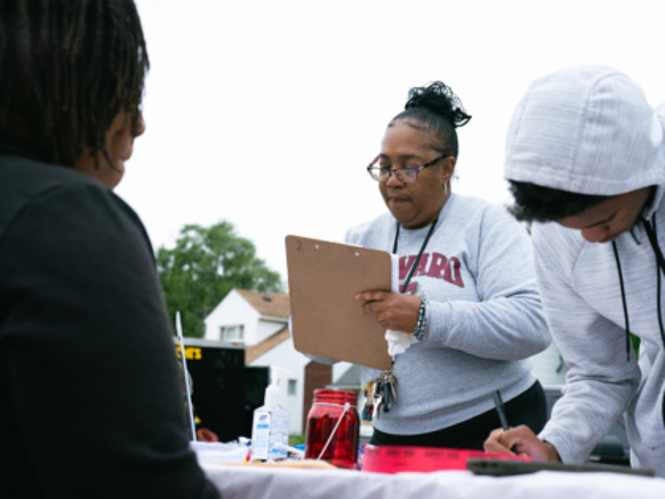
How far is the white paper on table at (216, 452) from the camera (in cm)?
159.8
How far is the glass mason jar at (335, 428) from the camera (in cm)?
168.0
